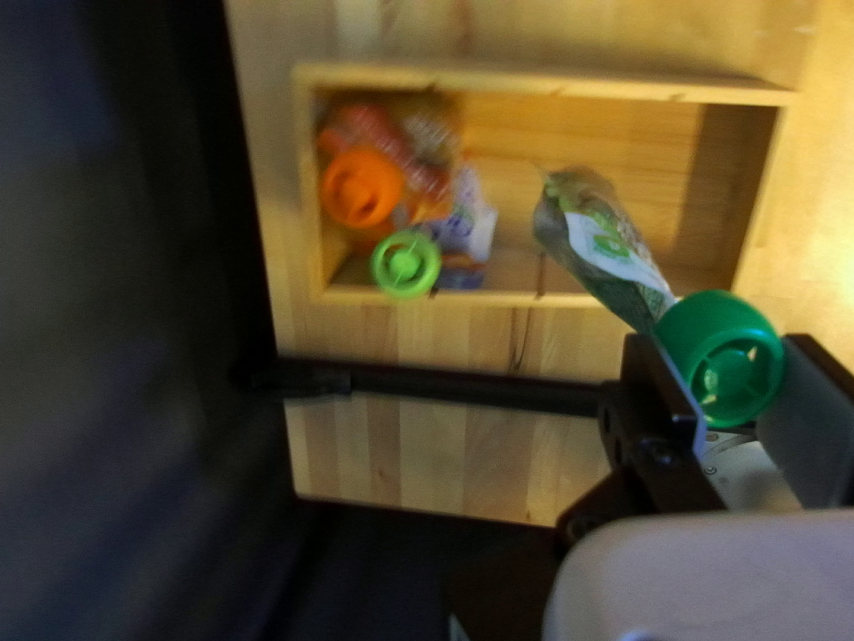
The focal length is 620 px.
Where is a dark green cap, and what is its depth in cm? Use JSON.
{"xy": [723, 355], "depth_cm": 15.0}
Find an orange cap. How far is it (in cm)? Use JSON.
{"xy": [363, 187], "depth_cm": 26.4}
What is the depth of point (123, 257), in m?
0.528
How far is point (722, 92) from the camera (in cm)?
32.3
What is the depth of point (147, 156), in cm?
54.5
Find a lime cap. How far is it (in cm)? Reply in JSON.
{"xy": [407, 264], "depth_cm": 28.9}
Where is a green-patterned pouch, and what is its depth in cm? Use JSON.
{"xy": [608, 243], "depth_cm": 19.2}
